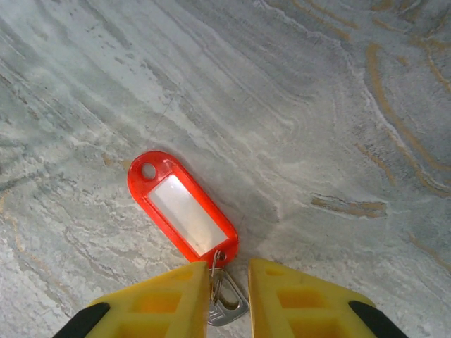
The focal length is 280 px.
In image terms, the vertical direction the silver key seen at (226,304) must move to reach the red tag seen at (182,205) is up.
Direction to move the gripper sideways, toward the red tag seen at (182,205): left.
